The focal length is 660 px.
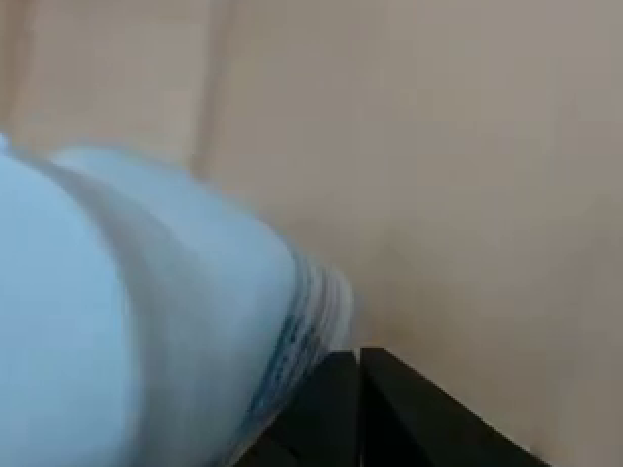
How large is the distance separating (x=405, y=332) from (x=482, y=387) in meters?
0.016

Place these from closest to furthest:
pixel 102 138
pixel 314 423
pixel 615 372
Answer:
1. pixel 314 423
2. pixel 615 372
3. pixel 102 138

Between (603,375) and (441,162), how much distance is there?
4.6 centimetres

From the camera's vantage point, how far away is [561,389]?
0.372 feet

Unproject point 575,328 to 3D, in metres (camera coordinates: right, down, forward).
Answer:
(0.046, 0.017, 0.114)

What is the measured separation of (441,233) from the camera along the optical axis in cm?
12.0

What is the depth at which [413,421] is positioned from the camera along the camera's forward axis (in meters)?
0.076

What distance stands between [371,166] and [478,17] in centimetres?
3.4

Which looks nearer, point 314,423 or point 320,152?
point 314,423

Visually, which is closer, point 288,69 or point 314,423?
point 314,423

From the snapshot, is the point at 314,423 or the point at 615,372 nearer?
the point at 314,423

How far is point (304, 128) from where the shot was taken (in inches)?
4.96

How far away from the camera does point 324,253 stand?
12.2 cm

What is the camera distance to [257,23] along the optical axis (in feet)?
0.427

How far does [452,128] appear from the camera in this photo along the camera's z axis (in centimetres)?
12.2

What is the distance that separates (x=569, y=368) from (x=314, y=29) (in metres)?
0.078

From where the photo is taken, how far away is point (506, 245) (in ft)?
0.386

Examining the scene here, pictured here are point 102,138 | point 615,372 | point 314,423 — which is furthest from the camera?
point 102,138

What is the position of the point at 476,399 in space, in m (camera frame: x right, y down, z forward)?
(0.029, 0.029, 0.115)

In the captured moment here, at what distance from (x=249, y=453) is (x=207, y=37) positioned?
0.090m

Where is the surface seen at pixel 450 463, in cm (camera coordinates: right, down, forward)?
(1.4, 2.3, 6.6)

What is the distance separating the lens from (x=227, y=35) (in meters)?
0.131

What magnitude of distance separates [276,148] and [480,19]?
45 millimetres
